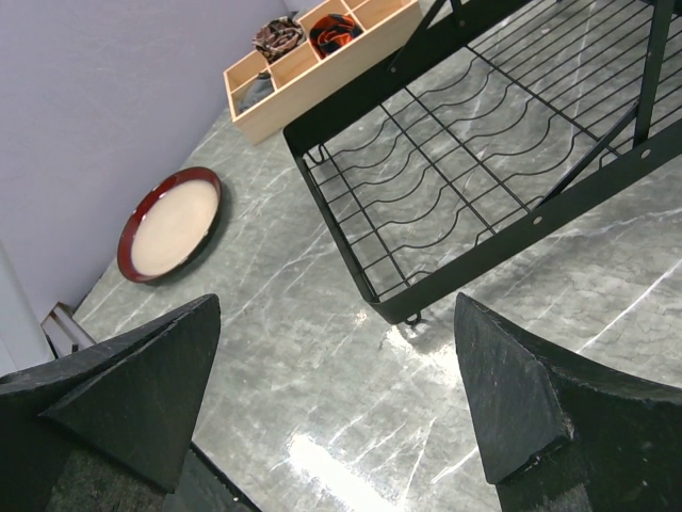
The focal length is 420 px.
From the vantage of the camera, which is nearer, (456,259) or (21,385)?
(21,385)

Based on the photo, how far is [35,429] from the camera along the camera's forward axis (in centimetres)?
6.4

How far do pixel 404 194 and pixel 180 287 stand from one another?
13.12 inches

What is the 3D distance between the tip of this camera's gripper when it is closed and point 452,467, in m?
0.246

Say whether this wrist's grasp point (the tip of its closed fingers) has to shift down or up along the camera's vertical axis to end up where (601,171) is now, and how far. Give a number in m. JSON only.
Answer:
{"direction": "up", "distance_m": 0.082}

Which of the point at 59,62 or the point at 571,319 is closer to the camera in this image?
the point at 571,319

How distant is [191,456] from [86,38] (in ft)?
1.990

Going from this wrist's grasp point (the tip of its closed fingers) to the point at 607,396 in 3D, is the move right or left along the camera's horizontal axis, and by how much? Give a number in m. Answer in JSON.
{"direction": "right", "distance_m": 0.044}

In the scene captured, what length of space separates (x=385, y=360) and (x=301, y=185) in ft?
0.905

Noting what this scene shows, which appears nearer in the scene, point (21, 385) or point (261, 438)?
point (21, 385)

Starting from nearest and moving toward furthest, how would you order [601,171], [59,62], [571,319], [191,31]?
[601,171] < [571,319] < [59,62] < [191,31]

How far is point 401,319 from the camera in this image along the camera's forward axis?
1.227 feet

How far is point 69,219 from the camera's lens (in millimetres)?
666

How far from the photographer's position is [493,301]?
1.229 feet

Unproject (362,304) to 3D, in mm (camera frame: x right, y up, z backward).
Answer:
(13, -52, -433)

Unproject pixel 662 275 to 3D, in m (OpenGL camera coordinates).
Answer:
(0.245, -0.017, -0.325)

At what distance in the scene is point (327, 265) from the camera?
1.570 feet

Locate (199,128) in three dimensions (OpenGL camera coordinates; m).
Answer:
(-0.284, 0.237, -0.788)

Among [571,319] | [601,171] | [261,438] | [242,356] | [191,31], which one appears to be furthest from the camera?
[191,31]

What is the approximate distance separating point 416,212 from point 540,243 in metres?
0.129

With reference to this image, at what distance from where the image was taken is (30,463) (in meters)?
0.065

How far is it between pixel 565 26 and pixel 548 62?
0.200 feet

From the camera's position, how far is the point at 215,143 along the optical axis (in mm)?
717

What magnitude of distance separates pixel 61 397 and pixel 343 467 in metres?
0.337

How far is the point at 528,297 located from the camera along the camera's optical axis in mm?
363

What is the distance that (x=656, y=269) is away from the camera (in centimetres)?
32.9

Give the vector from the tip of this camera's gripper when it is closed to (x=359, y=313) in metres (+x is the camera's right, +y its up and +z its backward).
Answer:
(0.015, -0.042, -0.281)
